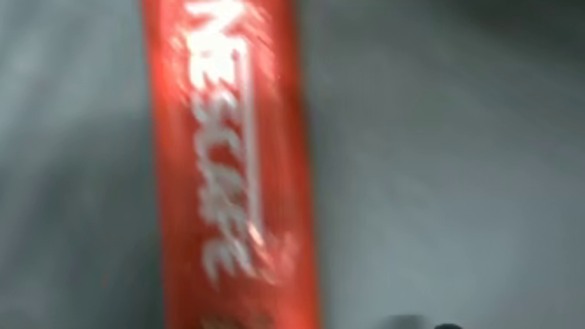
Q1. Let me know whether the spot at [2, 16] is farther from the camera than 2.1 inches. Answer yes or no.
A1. Yes

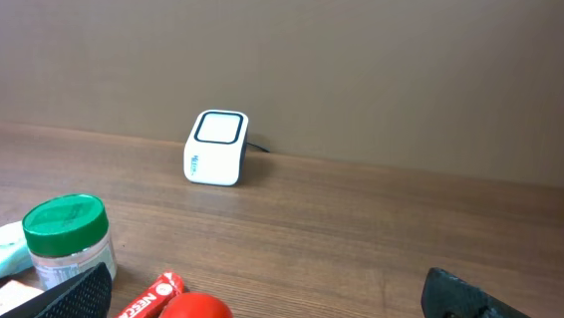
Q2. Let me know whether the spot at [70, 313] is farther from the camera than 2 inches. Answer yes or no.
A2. Yes

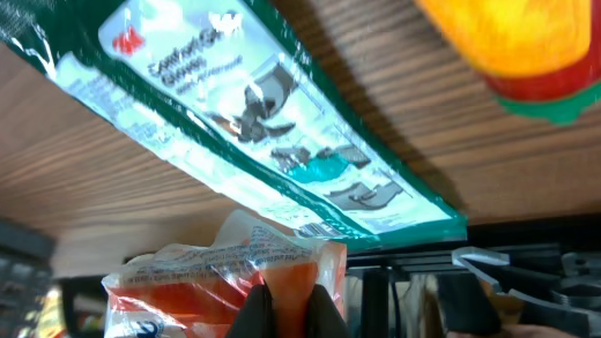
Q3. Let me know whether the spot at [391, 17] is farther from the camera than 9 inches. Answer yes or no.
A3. No

